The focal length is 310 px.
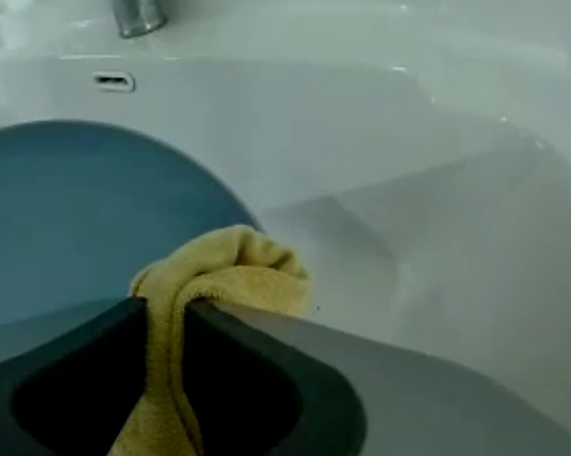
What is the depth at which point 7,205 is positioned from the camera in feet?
0.377

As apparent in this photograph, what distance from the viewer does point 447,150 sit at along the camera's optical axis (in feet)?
0.548

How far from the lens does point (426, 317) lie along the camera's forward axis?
7.52 inches

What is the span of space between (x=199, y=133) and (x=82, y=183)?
0.338 ft

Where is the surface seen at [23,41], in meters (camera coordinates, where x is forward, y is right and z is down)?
(0.274, -0.352, -0.257)

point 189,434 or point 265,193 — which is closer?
point 189,434

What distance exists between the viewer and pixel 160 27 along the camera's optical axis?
0.705 feet

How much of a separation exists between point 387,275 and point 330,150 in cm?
9.1

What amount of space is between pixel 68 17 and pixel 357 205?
0.382m

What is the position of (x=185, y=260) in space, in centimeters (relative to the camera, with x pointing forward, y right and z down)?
(10.8, -3.4, 1.2)

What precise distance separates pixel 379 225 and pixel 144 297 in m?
0.157

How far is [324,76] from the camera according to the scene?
16.3 centimetres

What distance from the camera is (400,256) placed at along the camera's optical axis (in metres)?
0.217

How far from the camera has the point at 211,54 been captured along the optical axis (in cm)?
17.6

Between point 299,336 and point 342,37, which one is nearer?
point 299,336

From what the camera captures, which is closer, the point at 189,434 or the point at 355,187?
the point at 189,434

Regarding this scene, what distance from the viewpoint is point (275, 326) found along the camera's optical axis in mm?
94
